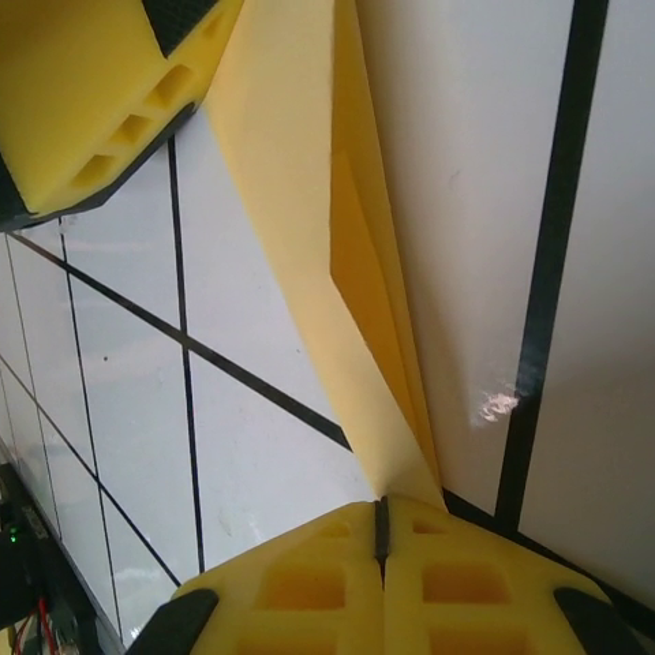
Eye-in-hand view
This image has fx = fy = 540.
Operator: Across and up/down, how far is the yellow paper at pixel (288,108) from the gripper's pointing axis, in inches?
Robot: Left by 0.6 inches and up by 2.6 inches
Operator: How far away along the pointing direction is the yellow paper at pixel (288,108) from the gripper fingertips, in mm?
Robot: 30 millimetres
